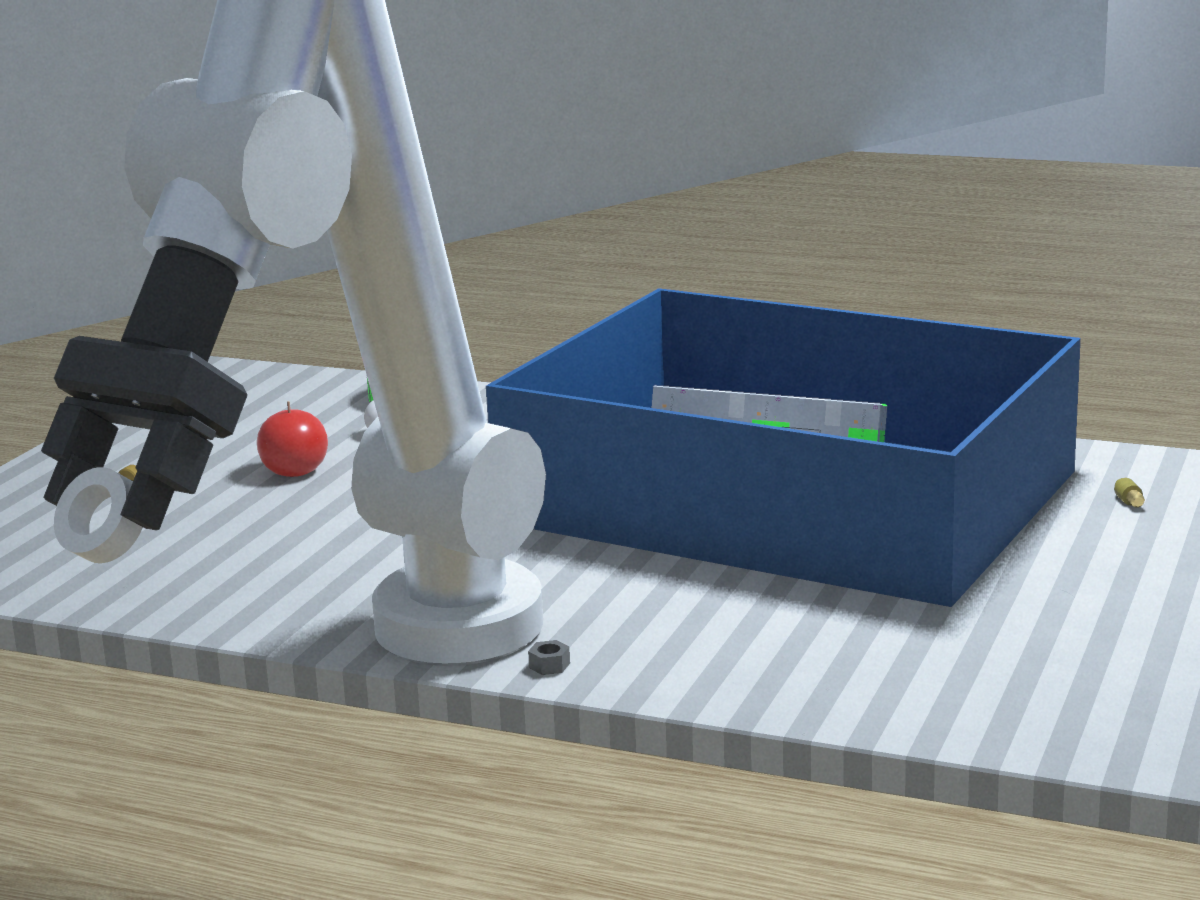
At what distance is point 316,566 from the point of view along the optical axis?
163.7 cm

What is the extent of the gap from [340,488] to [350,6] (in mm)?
620

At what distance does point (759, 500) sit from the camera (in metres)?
1.572

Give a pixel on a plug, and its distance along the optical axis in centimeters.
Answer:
(1129, 492), 167.9 centimeters

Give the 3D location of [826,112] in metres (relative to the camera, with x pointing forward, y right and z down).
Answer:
(6.168, 0.680, -1.014)

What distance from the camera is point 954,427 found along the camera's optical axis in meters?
1.799

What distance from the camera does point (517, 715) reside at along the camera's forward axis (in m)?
1.420

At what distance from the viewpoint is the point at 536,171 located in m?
5.563

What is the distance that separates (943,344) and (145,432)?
2.469ft

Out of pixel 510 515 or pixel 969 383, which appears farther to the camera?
pixel 969 383

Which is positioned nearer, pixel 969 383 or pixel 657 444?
pixel 657 444

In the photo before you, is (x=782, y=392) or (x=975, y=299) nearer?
(x=782, y=392)

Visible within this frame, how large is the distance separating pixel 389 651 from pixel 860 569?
1.177 feet

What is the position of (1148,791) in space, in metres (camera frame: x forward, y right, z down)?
(1.264, 0.337, 0.210)

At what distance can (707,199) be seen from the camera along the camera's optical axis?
577.9cm

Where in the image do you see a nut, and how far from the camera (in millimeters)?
(549, 657), 1440 millimeters

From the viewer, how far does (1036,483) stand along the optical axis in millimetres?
1667

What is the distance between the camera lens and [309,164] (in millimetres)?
1252

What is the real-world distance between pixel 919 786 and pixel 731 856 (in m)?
1.299
